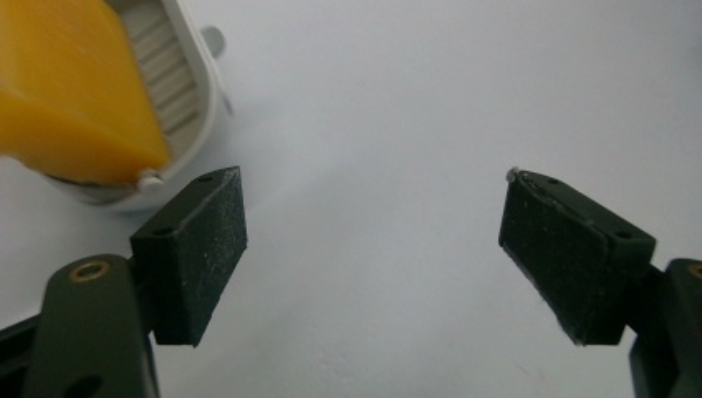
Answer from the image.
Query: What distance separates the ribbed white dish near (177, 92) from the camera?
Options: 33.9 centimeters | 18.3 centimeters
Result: 18.3 centimeters
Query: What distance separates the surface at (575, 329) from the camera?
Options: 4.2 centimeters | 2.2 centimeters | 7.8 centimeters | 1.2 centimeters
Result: 7.8 centimeters
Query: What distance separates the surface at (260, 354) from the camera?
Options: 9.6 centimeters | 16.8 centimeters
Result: 16.8 centimeters
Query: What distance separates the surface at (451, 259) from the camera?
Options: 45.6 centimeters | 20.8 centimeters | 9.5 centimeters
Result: 20.8 centimeters
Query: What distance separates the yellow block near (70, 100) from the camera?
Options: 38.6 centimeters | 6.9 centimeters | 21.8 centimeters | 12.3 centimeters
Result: 12.3 centimeters
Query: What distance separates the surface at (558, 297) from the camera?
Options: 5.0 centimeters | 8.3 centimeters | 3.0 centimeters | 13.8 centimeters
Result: 8.3 centimeters
